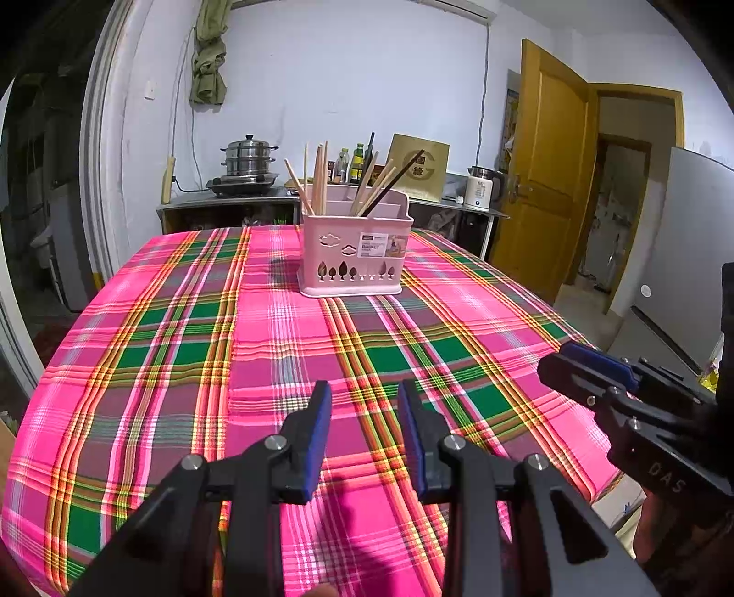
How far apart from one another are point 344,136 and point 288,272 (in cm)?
142.4

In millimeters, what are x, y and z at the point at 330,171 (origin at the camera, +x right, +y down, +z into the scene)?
(-195, -858, 1531)

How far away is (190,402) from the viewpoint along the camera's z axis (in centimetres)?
19.7

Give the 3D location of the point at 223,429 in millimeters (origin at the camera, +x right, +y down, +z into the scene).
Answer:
(-106, 87, 183)

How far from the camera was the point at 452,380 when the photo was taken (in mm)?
262

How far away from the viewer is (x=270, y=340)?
283 millimetres

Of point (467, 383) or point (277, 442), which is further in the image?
point (467, 383)

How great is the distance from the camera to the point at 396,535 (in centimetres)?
13.3

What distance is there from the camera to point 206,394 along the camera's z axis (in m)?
0.208

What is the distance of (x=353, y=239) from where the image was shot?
0.350 m

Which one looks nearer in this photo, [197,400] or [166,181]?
[197,400]

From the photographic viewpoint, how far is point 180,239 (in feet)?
1.757

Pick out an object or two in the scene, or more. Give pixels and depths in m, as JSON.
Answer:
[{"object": "tablecloth", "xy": [193, 349], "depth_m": 0.253}, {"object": "utensil basket", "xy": [356, 257], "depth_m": 0.365}]

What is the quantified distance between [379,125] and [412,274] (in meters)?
1.445

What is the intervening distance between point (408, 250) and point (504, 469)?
56.3 centimetres

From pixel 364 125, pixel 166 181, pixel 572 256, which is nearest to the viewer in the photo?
pixel 166 181

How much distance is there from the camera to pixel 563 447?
18.9 centimetres

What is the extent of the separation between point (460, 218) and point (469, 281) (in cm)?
132.8
